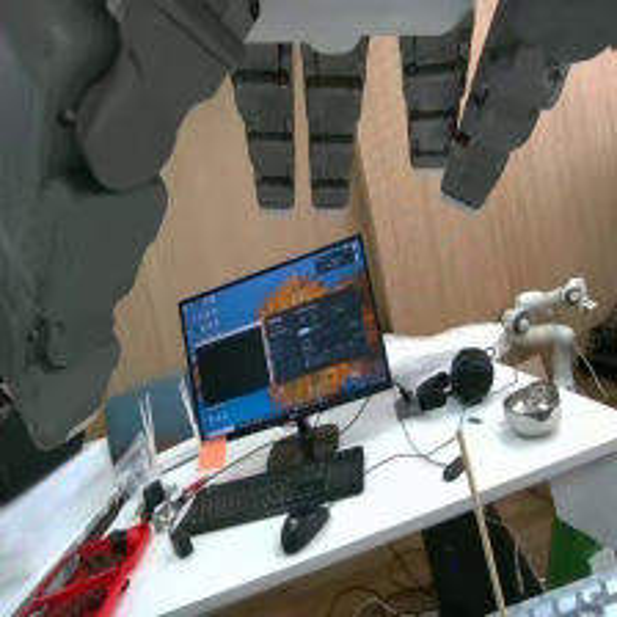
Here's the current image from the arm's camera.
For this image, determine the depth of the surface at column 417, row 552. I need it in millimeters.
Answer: 1708 millimeters
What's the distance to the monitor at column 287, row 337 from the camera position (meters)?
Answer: 1.037 meters
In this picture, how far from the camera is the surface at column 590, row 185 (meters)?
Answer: 2.685 meters
